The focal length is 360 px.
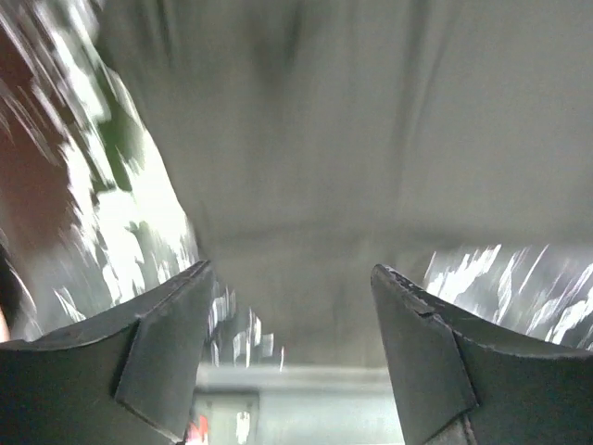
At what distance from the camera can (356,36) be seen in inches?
8.10

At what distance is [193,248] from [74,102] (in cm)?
12.1

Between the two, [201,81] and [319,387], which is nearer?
[201,81]

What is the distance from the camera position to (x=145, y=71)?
20.6 centimetres

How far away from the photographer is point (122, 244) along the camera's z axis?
26.4cm

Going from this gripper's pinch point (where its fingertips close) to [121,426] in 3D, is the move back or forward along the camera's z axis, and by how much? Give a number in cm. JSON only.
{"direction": "back", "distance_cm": 7.4}

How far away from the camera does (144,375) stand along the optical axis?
0.273 feet

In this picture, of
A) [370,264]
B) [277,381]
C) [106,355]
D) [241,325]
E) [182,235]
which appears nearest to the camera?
[106,355]

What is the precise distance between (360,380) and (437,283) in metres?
0.139

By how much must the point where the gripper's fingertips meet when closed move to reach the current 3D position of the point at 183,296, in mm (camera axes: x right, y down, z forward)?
(-33, 2, -39)

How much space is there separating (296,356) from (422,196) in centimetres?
19.2

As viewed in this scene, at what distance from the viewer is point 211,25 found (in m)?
0.196

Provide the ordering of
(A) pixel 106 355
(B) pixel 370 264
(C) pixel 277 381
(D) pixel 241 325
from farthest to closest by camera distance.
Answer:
1. (C) pixel 277 381
2. (D) pixel 241 325
3. (B) pixel 370 264
4. (A) pixel 106 355

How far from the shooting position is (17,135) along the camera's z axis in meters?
0.217

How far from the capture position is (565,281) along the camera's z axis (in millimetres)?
327

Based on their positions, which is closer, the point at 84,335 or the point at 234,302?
the point at 84,335

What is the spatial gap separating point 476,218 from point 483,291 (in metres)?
0.083

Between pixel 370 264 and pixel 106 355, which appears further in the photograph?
pixel 370 264

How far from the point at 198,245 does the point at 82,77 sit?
0.422 feet

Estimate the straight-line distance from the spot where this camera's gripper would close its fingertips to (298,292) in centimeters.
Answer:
15.9

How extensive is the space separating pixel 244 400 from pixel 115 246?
212 mm

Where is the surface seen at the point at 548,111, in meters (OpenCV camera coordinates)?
(0.168, -0.077, 0.240)

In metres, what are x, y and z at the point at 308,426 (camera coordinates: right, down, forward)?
(0.012, 0.230, 0.410)

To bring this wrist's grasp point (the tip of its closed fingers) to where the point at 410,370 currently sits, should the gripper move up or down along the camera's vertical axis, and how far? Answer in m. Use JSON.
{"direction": "down", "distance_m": 0.019}

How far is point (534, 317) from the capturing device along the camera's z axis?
34.9cm

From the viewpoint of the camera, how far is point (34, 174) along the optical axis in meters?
0.231

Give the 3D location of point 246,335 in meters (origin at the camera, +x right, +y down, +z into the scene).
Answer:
(-0.047, 0.098, 0.325)
